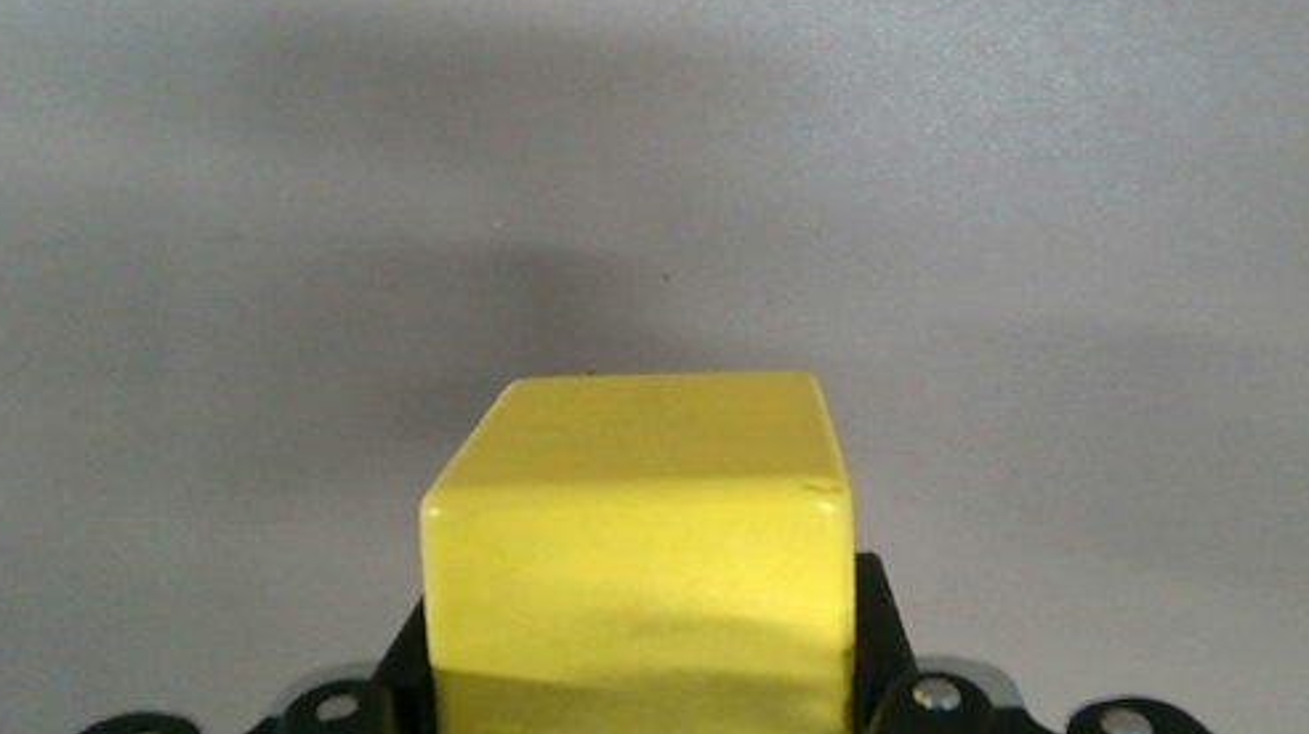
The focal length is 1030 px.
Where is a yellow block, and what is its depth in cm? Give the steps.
Position in the image: (637, 541)
Opposite edges: (428, 623), (851, 615)
Size in the image = √((851 − 428)² + (623 − 615)²) = 423 px
Physical size ≈ 4.9 cm
Distance from the camera = focal length × physical size ÷ size in the image = 1030 × 4.9 ÷ 423 = 11.9 cm
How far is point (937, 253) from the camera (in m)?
0.270
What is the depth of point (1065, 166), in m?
0.266
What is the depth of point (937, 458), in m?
0.279
